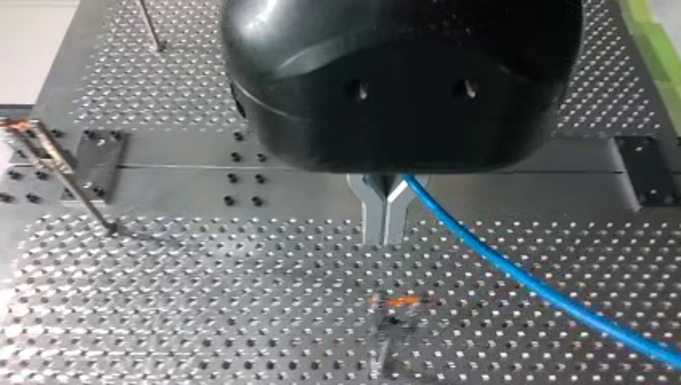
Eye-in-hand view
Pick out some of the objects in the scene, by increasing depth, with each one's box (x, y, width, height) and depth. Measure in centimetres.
1. metal rod stand: [369, 292, 53, 87], 46.6 cm
2. metal clip with orange: [368, 295, 53, 13], 47.5 cm
3. black metal plate: [615, 136, 64, 73], 55.2 cm
4. black metal plate: [61, 130, 67, 74], 55.9 cm

